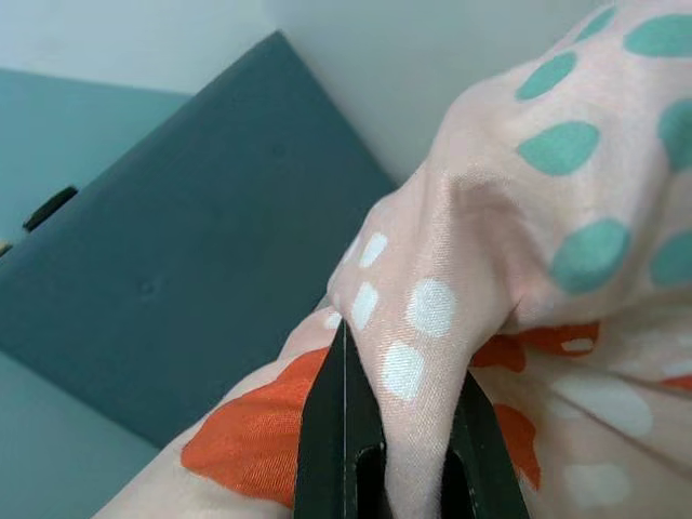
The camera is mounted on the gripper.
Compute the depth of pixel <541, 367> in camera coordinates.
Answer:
Pixel <541, 367> sits about 10.6 centimetres away.
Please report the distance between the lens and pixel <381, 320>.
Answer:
About 7.6 centimetres.
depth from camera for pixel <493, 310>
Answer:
It's roughly 7.2 centimetres from the lens.
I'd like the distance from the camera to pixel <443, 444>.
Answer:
It's about 6.6 centimetres away.
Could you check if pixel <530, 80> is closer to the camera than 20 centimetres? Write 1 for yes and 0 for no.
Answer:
1
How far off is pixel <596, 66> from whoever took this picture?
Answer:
Maybe 7.5 centimetres.
